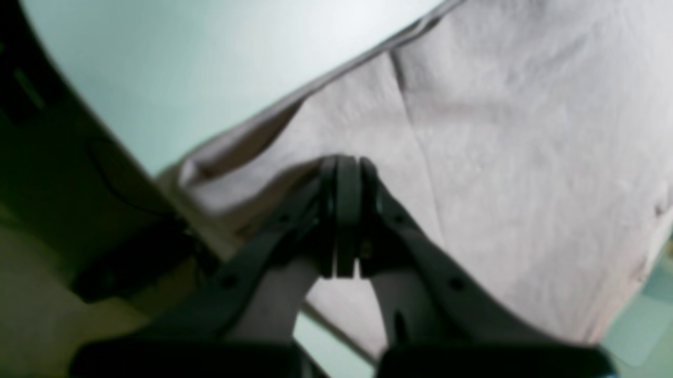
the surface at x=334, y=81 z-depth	0.12 m
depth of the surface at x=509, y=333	0.05 m
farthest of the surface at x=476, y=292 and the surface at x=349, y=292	the surface at x=349, y=292
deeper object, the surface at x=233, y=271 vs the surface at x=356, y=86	the surface at x=356, y=86
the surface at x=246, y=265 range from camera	0.07 m
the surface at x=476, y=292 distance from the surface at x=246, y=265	0.05 m
